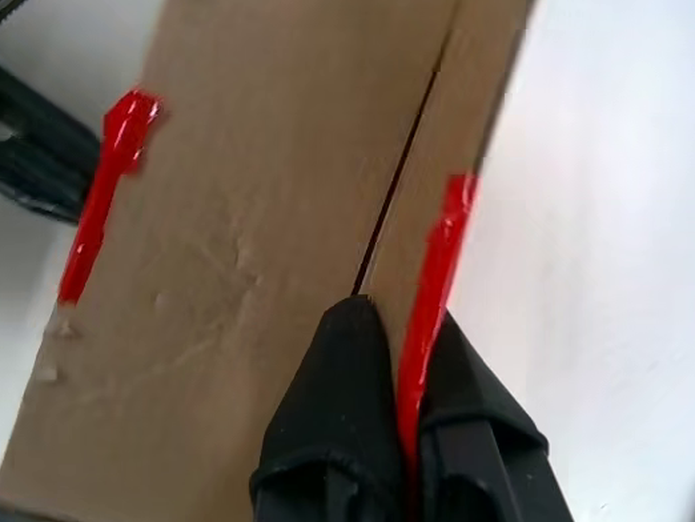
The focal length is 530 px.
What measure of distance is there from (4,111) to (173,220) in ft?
0.31

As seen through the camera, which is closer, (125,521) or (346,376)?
(346,376)

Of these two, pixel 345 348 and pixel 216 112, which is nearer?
pixel 345 348

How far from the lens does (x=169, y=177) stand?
102mm

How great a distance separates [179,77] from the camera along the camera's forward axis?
102 millimetres

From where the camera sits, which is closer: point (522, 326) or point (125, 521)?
point (125, 521)

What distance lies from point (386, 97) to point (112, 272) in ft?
0.22

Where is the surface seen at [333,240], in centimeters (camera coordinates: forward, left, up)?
(11.0, 0.3, 0.4)

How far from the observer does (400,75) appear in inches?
4.51

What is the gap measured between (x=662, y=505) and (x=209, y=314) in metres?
0.24

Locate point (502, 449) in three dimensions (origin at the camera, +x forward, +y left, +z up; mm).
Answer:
(60, -18, -22)

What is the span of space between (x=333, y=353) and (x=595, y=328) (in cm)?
21.0

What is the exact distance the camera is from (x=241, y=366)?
10.5 cm

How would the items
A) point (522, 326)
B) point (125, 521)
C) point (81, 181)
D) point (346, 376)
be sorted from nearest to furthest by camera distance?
point (346, 376)
point (125, 521)
point (81, 181)
point (522, 326)

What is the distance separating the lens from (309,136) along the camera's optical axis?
0.11 m

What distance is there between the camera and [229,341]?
10.5cm

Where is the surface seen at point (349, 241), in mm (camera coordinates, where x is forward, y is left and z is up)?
(111, 0, 4)

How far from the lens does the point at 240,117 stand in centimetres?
10.6

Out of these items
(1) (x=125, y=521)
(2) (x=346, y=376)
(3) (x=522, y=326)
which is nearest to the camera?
(2) (x=346, y=376)

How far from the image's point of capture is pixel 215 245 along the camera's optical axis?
105mm

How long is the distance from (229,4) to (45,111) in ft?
0.29

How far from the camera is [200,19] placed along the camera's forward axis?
0.340 ft
